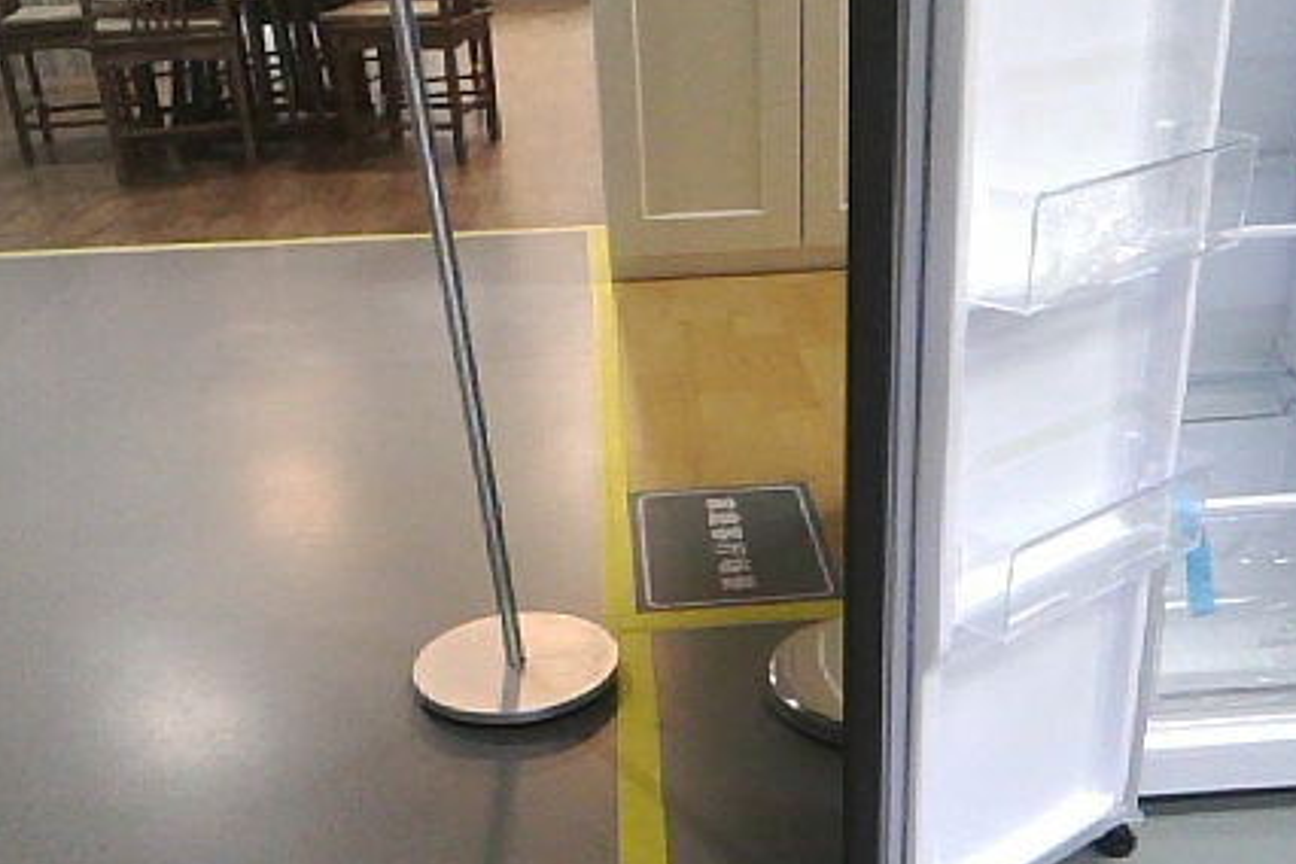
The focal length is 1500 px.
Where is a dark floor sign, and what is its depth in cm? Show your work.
Location: (728, 543)
Edges: (638, 551), (823, 539)
Size in the image = sqrt((823 - 638)**2 + (551 - 539)**2) = 185 px
True size ~ 28.8 cm
Depth = focal length * true size / size in the image = 1500 * 28.8 / 185 = 233.5 cm
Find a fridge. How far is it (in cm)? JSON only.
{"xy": [1209, 229], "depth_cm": 123.5}
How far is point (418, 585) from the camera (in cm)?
226.4
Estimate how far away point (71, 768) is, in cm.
186.1
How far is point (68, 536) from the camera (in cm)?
249.0
